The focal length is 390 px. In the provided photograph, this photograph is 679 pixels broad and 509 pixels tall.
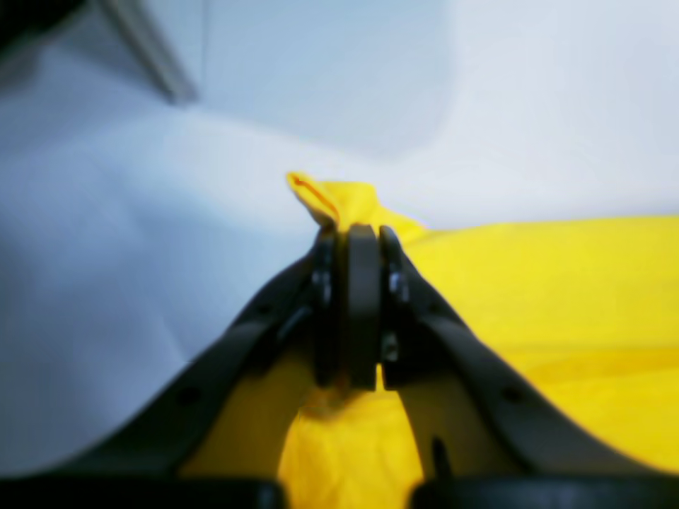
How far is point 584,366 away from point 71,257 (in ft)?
1.085

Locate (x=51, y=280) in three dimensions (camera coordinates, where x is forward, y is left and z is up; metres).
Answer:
(0.272, 0.200, -0.018)

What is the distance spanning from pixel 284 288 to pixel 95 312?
8.92 inches

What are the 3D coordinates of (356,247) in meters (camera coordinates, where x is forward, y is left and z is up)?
(0.101, -0.005, 0.002)

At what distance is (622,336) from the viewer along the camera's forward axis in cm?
19.9

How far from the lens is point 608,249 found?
0.695 feet

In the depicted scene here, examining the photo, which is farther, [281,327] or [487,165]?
[487,165]

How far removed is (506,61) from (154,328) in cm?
29.8

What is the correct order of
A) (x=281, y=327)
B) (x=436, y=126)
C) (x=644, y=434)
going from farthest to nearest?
(x=436, y=126) → (x=644, y=434) → (x=281, y=327)

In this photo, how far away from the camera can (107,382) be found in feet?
0.811

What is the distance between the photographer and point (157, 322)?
25.2cm

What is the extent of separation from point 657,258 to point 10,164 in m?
0.445

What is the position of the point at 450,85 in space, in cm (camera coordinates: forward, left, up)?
(26.6, -7.8, 11.8)

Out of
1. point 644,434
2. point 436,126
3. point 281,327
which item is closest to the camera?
point 281,327

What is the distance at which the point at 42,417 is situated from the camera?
0.814 feet

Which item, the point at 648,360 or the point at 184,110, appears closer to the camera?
the point at 648,360

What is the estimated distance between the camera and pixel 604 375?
19.6 centimetres

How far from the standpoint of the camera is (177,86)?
273 mm

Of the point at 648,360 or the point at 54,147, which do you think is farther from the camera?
the point at 54,147

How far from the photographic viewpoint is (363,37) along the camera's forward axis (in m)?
0.290

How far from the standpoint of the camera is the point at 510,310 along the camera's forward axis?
0.689ft

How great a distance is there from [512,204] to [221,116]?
0.212m

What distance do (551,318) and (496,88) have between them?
158 mm
